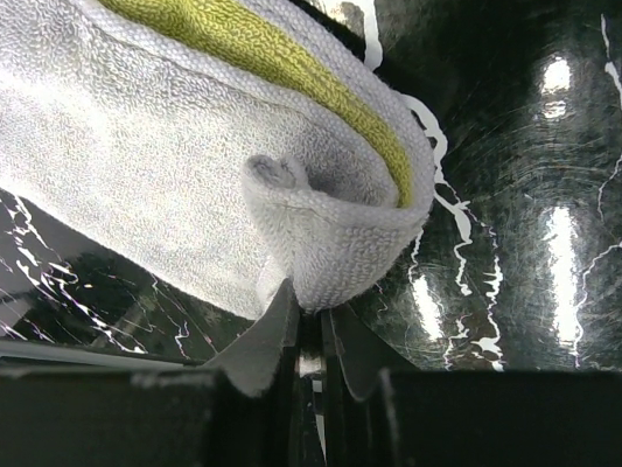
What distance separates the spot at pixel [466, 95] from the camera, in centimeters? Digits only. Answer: 11.0
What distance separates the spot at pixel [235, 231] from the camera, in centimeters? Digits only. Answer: 15.9
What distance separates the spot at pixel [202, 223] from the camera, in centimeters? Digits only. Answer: 16.3
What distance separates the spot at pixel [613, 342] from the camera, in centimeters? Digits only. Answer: 15.1
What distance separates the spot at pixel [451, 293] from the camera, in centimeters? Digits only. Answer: 16.0
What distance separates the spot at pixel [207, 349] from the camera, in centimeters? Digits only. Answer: 25.6
